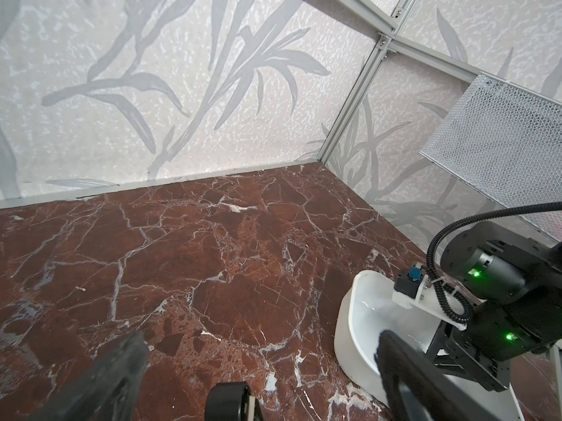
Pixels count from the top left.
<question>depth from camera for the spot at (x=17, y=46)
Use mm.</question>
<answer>247 mm</answer>
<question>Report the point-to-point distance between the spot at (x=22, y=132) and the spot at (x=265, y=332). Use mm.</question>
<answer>423 mm</answer>
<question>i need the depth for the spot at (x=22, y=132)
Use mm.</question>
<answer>293 mm</answer>
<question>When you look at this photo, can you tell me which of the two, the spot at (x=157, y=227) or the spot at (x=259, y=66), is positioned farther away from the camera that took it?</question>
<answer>the spot at (x=259, y=66)</answer>
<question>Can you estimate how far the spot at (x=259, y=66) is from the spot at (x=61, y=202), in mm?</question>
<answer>424 mm</answer>
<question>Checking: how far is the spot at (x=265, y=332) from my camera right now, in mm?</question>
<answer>333 mm</answer>
